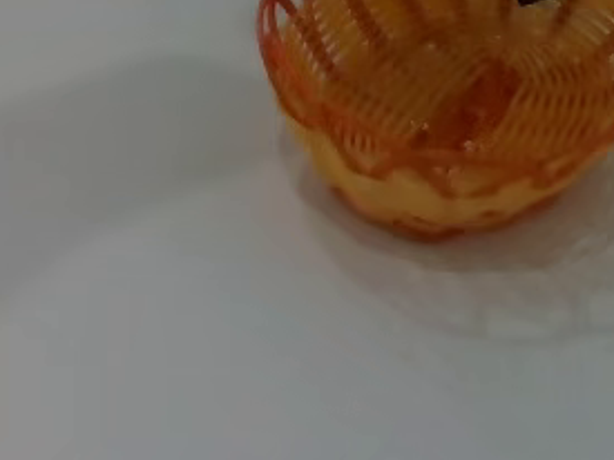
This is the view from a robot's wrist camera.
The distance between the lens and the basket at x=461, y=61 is 462 mm.
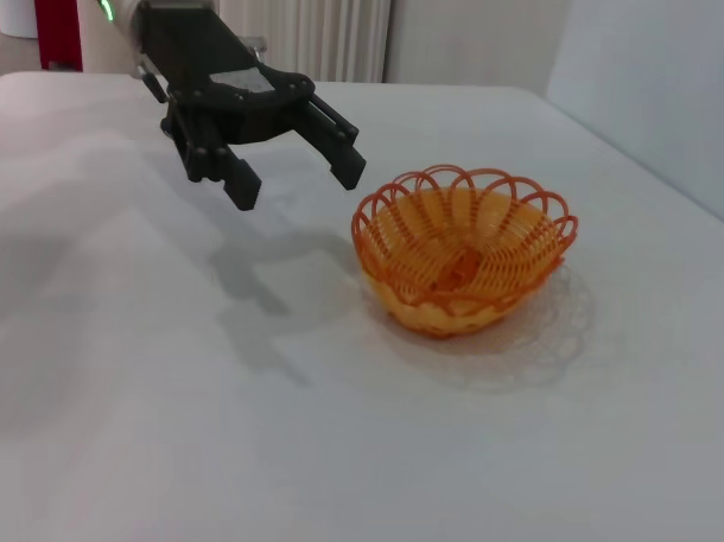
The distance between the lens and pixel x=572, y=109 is 798 mm.
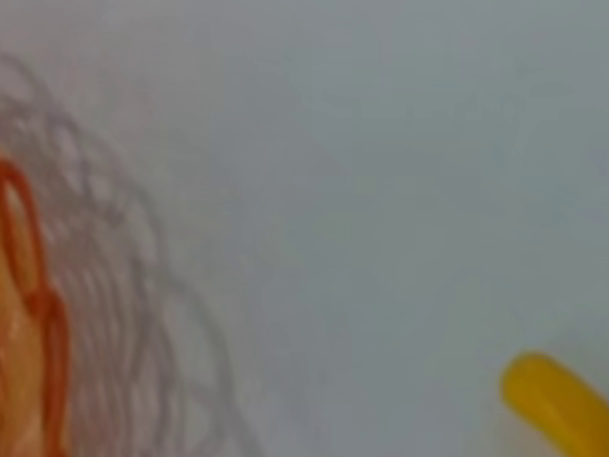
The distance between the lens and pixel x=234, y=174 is 289 mm.
